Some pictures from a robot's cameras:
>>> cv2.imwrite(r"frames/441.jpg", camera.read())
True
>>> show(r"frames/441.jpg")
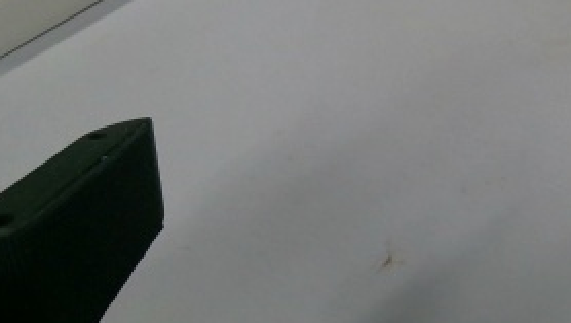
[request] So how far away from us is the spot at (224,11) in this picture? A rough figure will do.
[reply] Maybe 22 centimetres.
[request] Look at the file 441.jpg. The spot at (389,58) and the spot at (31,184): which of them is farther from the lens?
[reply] The spot at (389,58) lies farther out.
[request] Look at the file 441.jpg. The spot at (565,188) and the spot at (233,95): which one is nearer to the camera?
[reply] The spot at (565,188), by the look of it.
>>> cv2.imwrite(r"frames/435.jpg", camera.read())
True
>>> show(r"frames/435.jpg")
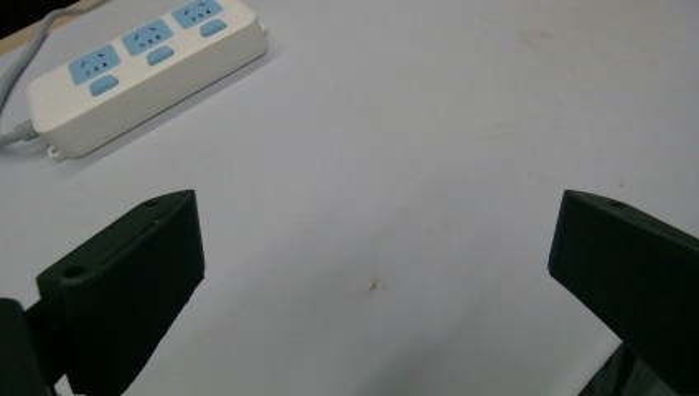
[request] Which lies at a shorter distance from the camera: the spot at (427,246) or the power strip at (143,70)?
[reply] That would be the spot at (427,246).
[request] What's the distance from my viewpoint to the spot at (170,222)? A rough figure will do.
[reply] Somewhere near 8 centimetres.
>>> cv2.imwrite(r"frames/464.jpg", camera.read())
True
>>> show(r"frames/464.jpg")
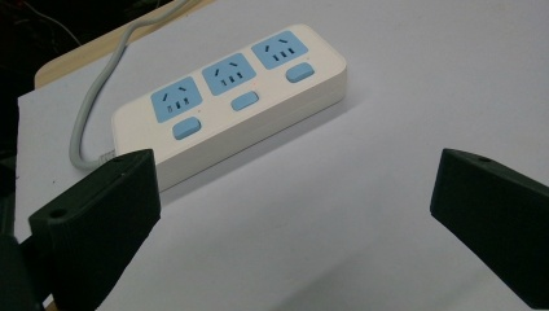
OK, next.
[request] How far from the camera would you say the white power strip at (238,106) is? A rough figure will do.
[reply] 18 centimetres.
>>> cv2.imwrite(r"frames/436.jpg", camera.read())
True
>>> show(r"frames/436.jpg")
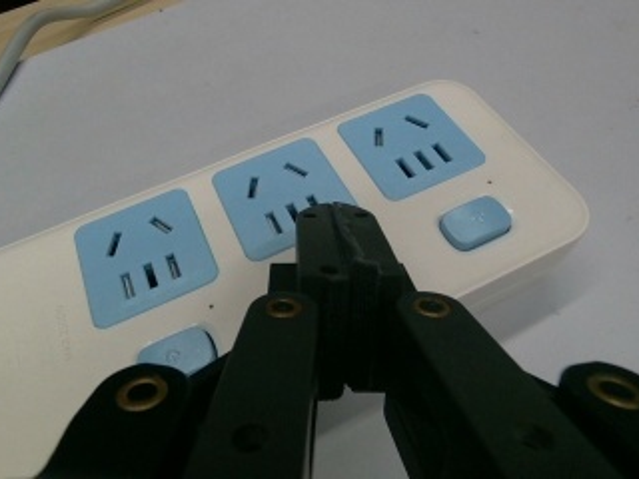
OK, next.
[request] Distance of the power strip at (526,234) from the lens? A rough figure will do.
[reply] 11 centimetres, roughly.
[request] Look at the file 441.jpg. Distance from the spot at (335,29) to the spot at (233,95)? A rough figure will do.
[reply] Close to 6 centimetres.
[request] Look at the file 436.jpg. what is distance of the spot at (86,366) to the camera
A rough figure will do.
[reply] Looks like 10 centimetres.
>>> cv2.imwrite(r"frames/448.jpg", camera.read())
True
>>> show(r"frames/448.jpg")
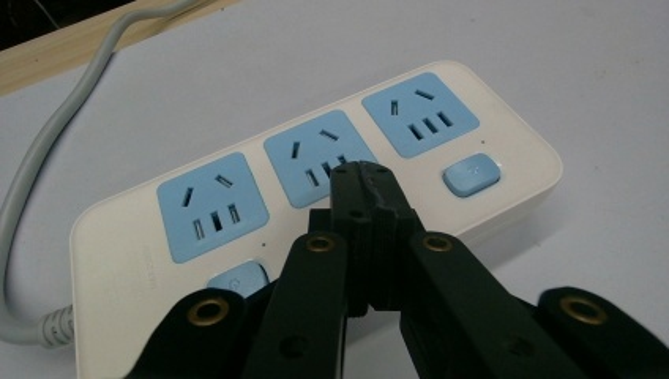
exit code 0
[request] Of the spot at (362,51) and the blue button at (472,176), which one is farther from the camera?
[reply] The spot at (362,51) lies farther out.
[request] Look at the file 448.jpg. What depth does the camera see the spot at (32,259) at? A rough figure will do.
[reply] About 15 centimetres.
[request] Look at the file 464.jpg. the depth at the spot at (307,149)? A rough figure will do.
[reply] I'd say 19 centimetres.
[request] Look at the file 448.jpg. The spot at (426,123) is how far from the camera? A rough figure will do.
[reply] Approximately 13 centimetres.
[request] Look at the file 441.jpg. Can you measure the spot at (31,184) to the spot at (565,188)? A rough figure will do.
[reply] Estimated: 16 centimetres.
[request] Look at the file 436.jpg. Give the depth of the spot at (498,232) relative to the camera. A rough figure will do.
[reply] About 11 centimetres from the camera.
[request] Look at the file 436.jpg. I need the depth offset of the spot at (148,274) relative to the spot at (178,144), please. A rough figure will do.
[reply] About -7 centimetres.
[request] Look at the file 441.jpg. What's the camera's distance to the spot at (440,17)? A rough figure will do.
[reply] It's about 19 centimetres away.
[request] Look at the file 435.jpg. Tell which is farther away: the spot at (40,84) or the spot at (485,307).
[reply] The spot at (40,84) is the farther one.
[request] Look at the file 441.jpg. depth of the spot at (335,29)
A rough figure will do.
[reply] It's roughly 20 centimetres from the lens.
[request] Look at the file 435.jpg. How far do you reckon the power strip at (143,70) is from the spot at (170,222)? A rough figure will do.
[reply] About 21 centimetres.
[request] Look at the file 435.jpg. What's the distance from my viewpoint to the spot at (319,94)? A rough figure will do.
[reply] The spot at (319,94) sits about 24 centimetres away.
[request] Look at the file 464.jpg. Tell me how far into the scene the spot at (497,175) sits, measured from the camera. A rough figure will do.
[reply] Roughly 7 centimetres from the viewpoint.
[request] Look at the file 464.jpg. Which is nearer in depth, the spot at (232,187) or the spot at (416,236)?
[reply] It's the spot at (416,236).
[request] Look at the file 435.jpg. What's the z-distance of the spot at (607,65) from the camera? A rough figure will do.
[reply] About 22 centimetres from the camera.
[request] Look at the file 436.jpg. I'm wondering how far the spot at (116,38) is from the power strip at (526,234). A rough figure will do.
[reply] Somewhere around 22 centimetres.
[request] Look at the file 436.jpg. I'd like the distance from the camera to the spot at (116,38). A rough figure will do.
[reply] It's roughly 22 centimetres from the lens.
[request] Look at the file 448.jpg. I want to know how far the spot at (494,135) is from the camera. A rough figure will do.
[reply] The depth is 12 centimetres.
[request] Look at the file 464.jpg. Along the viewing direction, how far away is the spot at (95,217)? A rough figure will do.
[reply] Close to 6 centimetres.
